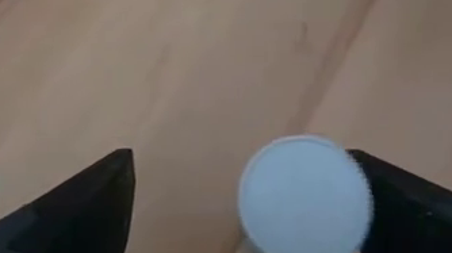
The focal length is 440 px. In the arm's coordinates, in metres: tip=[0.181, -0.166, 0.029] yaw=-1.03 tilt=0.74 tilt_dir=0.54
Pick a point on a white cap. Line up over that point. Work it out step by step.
White cap: at (303, 203)
Where the gripper would land: (242, 172)
Error right in the picture ~ 0.012 m
Error up in the picture ~ -0.009 m
Picture right, in the arm's axes = (cos(yaw), sin(yaw)) = (cos(-1.03), sin(-1.03)) = (0.515, -0.857)
Picture up, in the arm's axes = (-sin(yaw), cos(yaw)) = (0.857, 0.515)
Move = error right * picture right + error up * picture up = 0.012 * (0.515, -0.857) + (-0.009) * (0.857, 0.515) = (-0.002, -0.015) m
New position = tip + move = (0.181, -0.166) + (-0.002, -0.015) = (0.179, -0.181) m
Distance to move = sqrt((-0.002)**2 + (-0.015)**2) = 0.015 m
Already lined up (within 0.02 m)? 0.015 < 0.02, so yes
